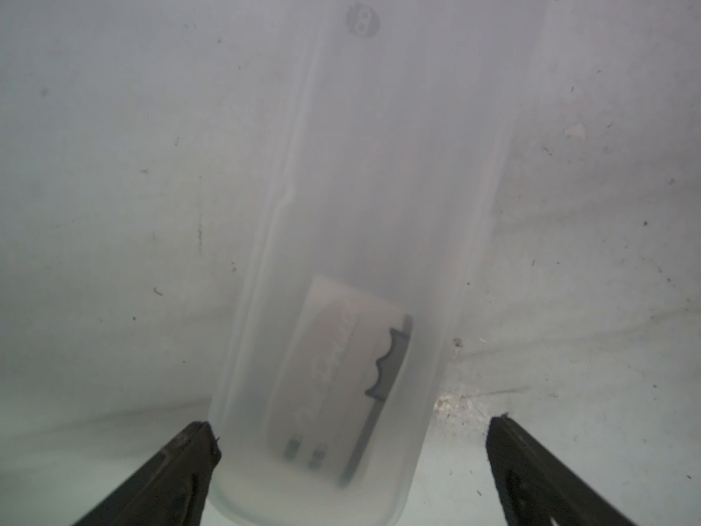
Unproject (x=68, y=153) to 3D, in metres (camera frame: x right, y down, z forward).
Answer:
(-0.095, -0.034, 0.095)

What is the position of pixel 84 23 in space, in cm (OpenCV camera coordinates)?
(-8.7, -7.3, 9.2)

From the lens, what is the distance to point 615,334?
126 mm

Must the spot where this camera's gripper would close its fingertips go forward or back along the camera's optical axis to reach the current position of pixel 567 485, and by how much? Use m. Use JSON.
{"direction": "back", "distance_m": 0.029}

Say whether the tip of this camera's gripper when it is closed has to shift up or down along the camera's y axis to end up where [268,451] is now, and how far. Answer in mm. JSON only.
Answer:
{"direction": "down", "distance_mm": 19}

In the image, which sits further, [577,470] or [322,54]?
[577,470]

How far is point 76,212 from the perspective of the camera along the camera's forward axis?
0.097 m

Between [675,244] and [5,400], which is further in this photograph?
[675,244]

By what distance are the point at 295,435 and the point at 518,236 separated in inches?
4.46

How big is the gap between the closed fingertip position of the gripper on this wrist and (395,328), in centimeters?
4.0

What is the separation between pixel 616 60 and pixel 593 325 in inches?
3.79

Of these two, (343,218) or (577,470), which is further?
(577,470)

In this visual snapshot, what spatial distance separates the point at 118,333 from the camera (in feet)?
0.335

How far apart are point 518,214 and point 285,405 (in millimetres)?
113

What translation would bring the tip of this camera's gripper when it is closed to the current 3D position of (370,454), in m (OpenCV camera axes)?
(0.012, 0.022, 0.025)

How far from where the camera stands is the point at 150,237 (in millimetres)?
100

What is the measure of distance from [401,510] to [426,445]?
28mm

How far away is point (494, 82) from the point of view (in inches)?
4.36

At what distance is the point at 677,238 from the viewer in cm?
12.5

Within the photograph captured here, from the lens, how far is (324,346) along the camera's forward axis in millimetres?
113

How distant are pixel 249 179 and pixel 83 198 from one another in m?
0.056

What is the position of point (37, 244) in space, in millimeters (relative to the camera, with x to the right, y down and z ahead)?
(-107, -6, 96)

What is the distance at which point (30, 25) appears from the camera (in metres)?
0.091

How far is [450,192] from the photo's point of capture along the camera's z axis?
0.112 meters

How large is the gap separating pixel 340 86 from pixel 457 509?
16.4cm
